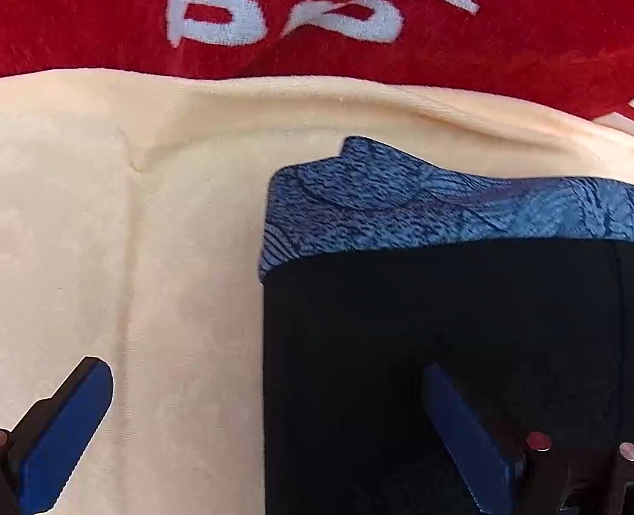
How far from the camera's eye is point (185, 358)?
16.0cm

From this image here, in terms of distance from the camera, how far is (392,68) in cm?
16.5

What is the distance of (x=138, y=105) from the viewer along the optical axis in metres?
0.164

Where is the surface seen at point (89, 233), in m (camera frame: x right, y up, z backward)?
(-0.113, 0.012, -0.160)

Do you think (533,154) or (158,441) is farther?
(533,154)

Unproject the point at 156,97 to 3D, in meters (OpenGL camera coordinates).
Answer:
(-0.076, 0.078, -0.156)

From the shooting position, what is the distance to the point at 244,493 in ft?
0.494

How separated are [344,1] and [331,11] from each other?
1.4 cm

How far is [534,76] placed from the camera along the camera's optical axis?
16.8cm

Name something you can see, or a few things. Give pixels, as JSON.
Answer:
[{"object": "pants", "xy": [471, 335]}]

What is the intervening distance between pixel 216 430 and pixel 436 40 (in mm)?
210

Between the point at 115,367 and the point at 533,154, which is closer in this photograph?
the point at 115,367

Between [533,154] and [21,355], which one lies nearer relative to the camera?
[21,355]

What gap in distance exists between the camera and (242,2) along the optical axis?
12.1 cm

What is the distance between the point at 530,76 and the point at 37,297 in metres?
0.293

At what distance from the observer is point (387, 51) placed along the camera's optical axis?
0.154m

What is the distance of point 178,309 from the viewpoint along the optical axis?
0.538ft

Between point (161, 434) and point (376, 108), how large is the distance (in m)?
0.194
